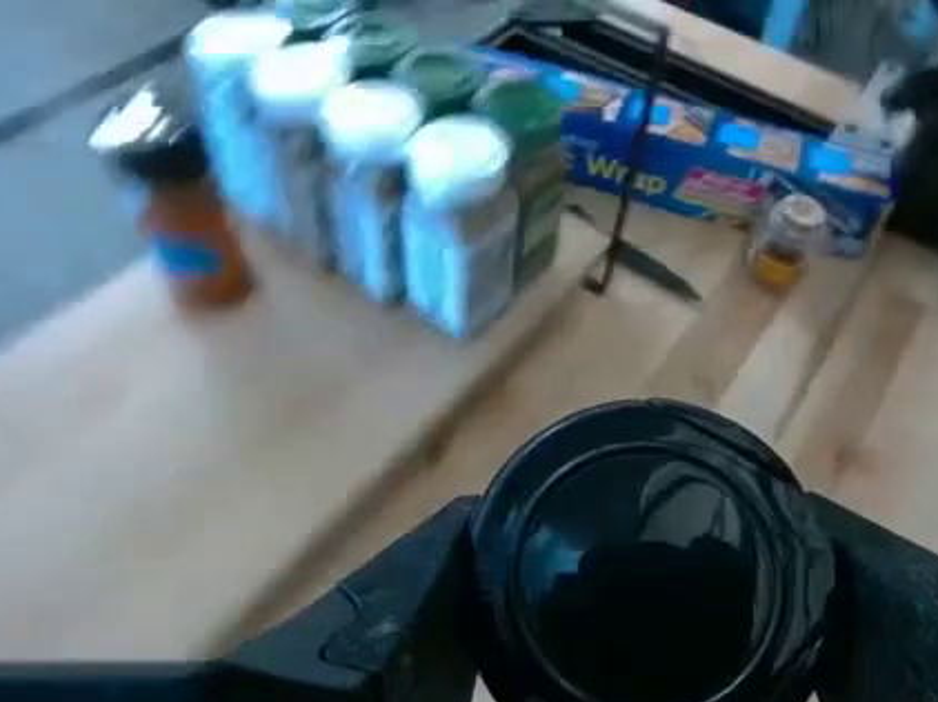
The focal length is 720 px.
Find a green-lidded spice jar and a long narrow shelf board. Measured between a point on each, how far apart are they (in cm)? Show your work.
Green-lidded spice jar: at (519, 101), depth ≈ 33.9 cm
Long narrow shelf board: at (94, 492), depth ≈ 32.0 cm
Offset in the image plane ≈ 26.3 cm
Depth offset = 33.9 - 32.0 = 1.9 cm
Total distance = sqrt(offset in the image plane^2 + depth offset^2) = sqrt(26.3^2 + 1.9^2) = 26.4 cm
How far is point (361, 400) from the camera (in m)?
0.363
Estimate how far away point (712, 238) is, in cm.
52.3
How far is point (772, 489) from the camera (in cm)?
8.7
